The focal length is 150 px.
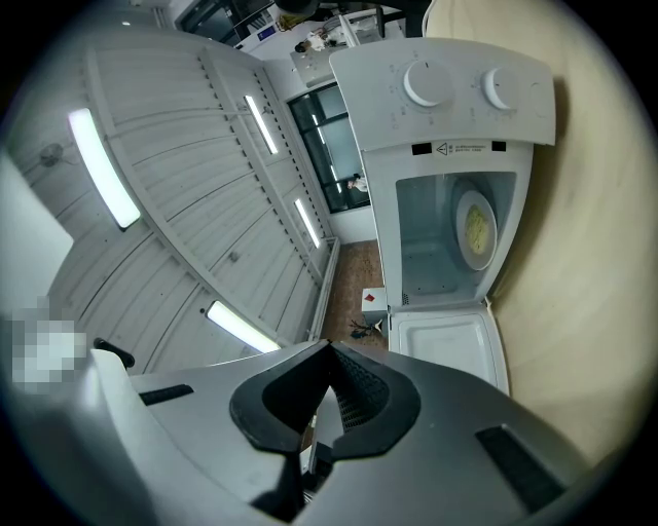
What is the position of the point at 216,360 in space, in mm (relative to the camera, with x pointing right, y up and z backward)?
(-1387, -1184, -1470)

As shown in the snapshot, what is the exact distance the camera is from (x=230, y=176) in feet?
6.482

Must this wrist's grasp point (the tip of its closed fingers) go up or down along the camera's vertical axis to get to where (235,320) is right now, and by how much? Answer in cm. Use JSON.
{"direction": "down", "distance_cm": 56.1}

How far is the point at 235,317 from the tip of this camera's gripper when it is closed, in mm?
1801

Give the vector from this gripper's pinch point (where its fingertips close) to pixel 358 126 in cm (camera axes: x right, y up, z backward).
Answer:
(3.1, 17.1, -0.1)

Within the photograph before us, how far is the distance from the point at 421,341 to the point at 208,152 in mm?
2883

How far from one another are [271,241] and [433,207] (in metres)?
2.710

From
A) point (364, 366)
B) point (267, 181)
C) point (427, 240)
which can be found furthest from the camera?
point (267, 181)

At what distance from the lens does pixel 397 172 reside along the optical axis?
15.7 centimetres

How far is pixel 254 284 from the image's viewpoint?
224.3 centimetres

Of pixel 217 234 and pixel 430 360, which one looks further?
pixel 217 234

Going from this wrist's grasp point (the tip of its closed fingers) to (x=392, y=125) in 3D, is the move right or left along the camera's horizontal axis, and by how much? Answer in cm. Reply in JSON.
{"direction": "right", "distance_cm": 6.0}

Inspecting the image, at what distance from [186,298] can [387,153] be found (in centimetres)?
206.1

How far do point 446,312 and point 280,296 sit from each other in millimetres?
2744

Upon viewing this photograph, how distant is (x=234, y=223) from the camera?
203.4 centimetres

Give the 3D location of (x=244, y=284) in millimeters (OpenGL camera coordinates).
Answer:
(-1235, -299, -2069)

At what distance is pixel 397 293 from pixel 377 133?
273 mm

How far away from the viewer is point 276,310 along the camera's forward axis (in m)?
2.577

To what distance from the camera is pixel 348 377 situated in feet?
0.270

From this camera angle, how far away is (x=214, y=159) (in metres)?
1.688

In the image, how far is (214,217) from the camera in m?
1.730

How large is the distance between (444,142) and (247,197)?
2787mm

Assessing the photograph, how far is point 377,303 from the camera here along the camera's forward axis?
8.160ft

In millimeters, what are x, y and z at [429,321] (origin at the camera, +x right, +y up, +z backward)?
(219, -127, -298)

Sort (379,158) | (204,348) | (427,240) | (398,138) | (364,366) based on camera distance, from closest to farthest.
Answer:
(364,366)
(398,138)
(379,158)
(427,240)
(204,348)

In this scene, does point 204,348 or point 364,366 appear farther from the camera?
point 204,348

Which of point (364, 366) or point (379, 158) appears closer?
point (364, 366)
